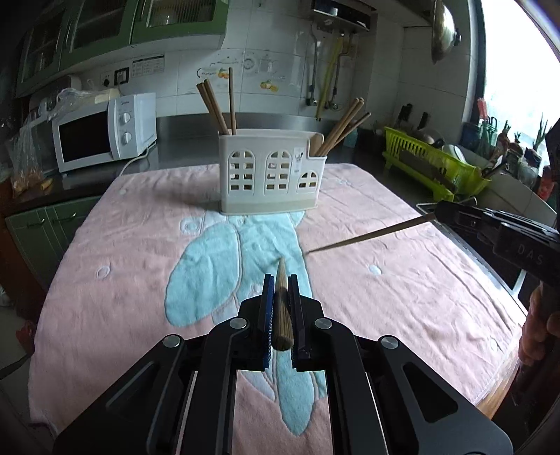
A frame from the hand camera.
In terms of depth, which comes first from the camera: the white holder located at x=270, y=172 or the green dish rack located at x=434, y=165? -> the white holder
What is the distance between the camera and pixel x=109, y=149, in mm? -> 573 mm
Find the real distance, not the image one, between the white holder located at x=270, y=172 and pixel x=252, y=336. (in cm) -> 31.0 cm
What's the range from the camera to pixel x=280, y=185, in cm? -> 37.5 cm
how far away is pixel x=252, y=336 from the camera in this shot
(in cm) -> 7.4 cm
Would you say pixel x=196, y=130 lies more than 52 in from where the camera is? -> no
